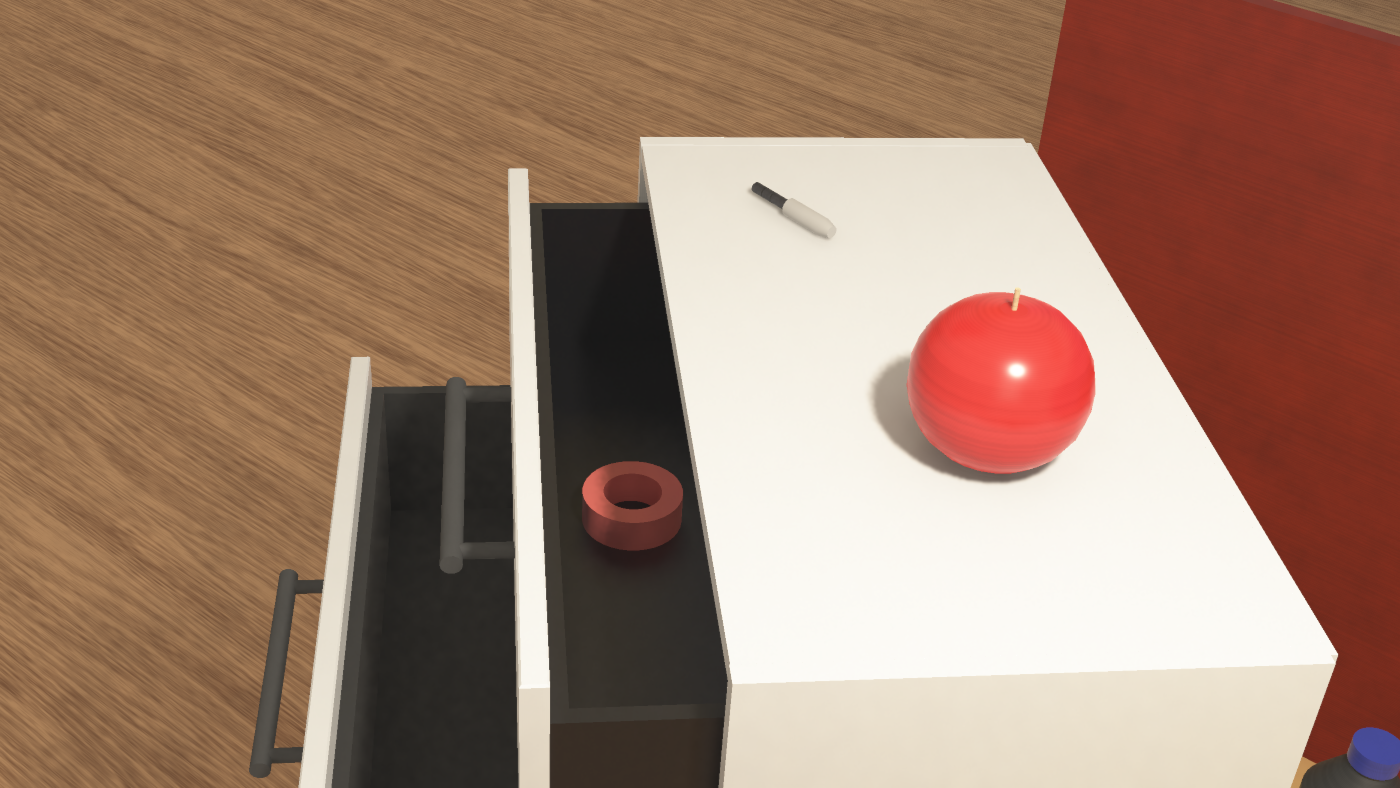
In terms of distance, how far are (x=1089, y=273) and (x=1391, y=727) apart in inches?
34.01

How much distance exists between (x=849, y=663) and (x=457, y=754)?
37.6 centimetres

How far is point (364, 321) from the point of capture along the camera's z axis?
3018 millimetres

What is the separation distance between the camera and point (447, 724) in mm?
970

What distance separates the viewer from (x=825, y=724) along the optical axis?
2.138ft

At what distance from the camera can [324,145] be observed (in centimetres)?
358.8

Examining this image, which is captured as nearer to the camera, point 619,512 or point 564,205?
point 619,512

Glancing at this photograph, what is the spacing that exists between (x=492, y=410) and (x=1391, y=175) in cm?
75.8

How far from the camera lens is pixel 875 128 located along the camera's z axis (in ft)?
12.500

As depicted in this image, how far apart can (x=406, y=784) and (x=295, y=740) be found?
51.77 inches

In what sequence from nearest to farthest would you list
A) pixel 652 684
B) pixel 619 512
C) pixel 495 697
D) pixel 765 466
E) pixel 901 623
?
1. pixel 901 623
2. pixel 765 466
3. pixel 652 684
4. pixel 619 512
5. pixel 495 697

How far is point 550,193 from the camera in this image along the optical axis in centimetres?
346.3

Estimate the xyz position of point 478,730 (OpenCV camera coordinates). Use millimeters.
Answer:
(-128, 194, 967)

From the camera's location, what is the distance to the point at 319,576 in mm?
2440

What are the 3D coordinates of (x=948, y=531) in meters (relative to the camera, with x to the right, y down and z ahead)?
(0.107, 0.059, 0.719)

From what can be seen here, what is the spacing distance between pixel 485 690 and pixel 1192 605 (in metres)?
0.459

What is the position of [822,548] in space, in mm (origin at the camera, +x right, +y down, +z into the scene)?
(52, 65, 705)

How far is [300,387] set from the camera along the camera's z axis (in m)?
2.835

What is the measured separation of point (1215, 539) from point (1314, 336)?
0.791 m

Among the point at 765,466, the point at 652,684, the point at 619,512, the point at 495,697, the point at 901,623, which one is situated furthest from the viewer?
the point at 495,697

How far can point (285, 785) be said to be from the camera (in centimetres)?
211.0
